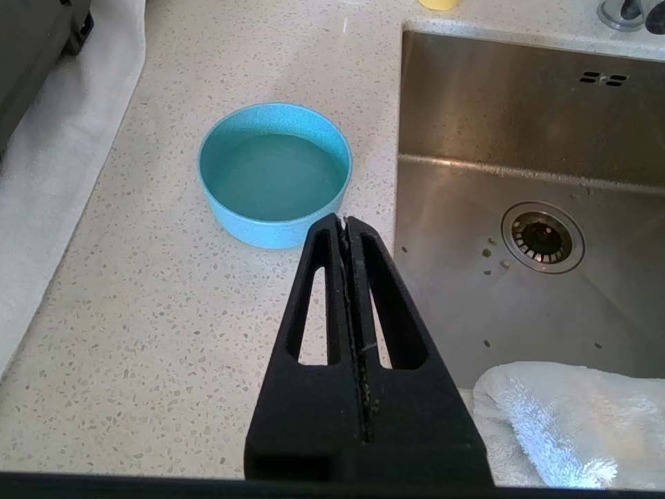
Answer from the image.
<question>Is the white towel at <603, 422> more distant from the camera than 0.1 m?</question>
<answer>Yep</answer>
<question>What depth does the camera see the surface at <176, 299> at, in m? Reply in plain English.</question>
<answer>Looking through the camera, the surface at <176, 299> is about 0.321 m away.</answer>
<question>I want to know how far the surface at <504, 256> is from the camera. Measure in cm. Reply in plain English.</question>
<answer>The z-distance from the camera to the surface at <504, 256> is 54.6 cm.</answer>
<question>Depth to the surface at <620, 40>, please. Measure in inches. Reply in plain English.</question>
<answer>The distance from the camera to the surface at <620, 40> is 18.9 in.</answer>
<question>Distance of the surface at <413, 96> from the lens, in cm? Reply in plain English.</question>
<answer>The surface at <413, 96> is at a depth of 53.2 cm.</answer>
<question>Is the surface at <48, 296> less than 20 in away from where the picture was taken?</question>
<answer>Yep</answer>
